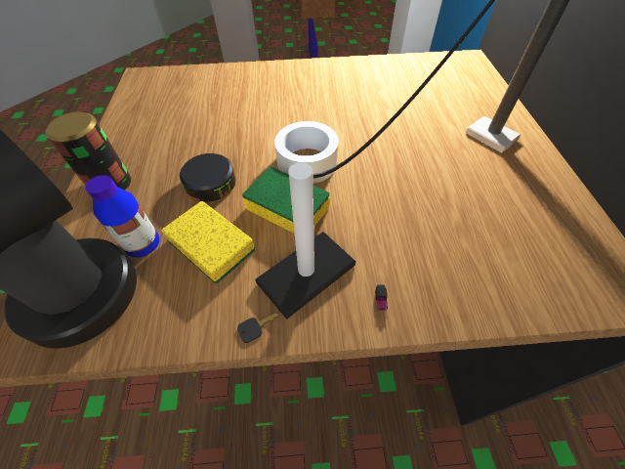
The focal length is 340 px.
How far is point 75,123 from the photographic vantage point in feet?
1.56

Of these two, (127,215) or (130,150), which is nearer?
(127,215)

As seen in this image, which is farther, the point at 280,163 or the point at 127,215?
the point at 280,163

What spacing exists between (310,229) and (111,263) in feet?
0.89

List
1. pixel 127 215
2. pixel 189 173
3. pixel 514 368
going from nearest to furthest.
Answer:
pixel 127 215
pixel 189 173
pixel 514 368

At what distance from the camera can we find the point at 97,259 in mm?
445

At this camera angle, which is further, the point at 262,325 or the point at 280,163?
the point at 280,163

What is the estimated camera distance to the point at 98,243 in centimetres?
45.9

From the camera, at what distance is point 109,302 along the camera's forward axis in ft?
1.34

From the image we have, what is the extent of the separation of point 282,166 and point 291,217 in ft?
0.39

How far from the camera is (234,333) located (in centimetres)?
41.9

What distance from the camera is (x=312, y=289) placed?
0.44m

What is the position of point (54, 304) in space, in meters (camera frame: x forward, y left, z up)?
(0.385, 0.294, -0.079)

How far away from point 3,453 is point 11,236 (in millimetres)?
1249

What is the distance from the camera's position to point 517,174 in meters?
0.58

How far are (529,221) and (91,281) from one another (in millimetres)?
613

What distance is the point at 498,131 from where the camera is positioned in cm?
61.0

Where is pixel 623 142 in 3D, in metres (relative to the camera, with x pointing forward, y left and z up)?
(0.487, -0.448, 0.133)

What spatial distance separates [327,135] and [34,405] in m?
1.35

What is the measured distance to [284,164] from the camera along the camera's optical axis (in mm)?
553

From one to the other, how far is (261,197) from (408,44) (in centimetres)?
159.8

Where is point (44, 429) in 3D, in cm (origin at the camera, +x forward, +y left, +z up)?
(110.4, 87.5, -63.6)

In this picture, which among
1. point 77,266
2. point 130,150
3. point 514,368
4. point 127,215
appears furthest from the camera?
point 514,368
